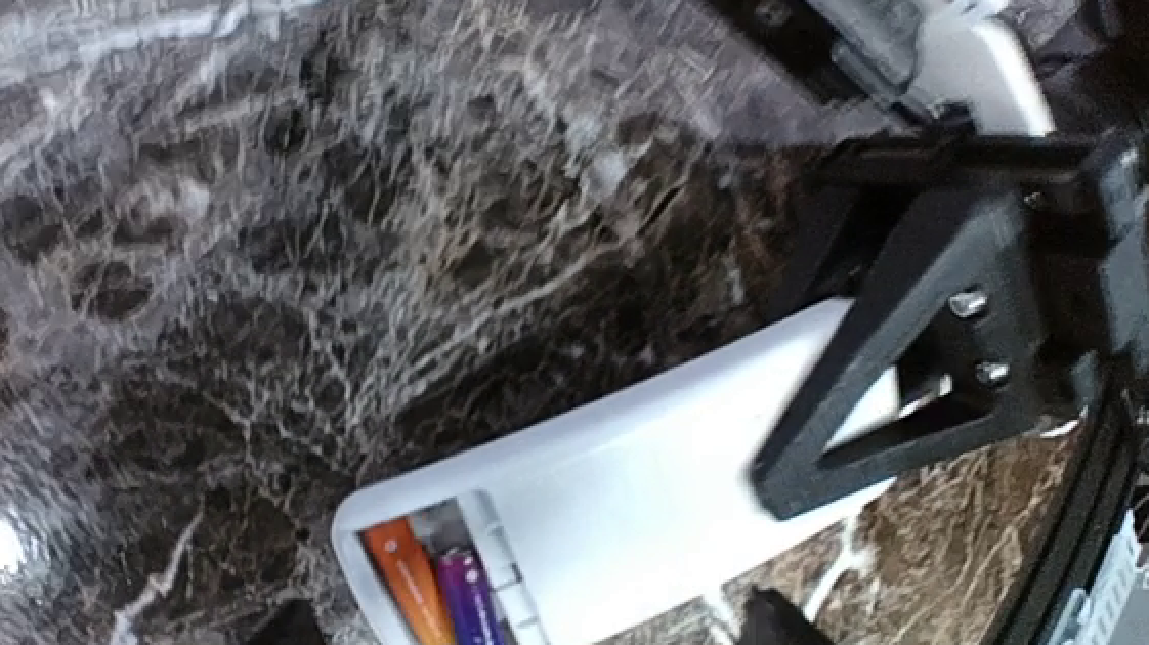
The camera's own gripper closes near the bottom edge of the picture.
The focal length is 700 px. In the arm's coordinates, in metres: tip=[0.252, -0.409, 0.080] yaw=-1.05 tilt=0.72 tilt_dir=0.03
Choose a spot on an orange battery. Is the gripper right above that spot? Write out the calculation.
Orange battery: at (394, 545)
Spot straight below the gripper: (452, 571)
Gap right in the image ≈ -0.010 m
Gap up in the image ≈ 0.006 m
Image right, in the arm's axes = (cos(yaw), sin(yaw)) = (cos(-1.05), sin(-1.05)) = (0.498, -0.867)
Image up, in the arm's axes = (-sin(yaw), cos(yaw)) = (0.867, 0.498)
Move = gap right · image right + gap up · image up = -0.010 · (0.498, -0.867) + 0.006 · (0.867, 0.498) = (0.000, 0.012) m
New position = tip + move = (0.252, -0.409) + (0.000, 0.012) = (0.252, -0.397) m
Length of the move = √(0.000² + 0.012²) = 0.012 m
Lined up (within 0.02 m)? 0.012 < 0.02, so yes
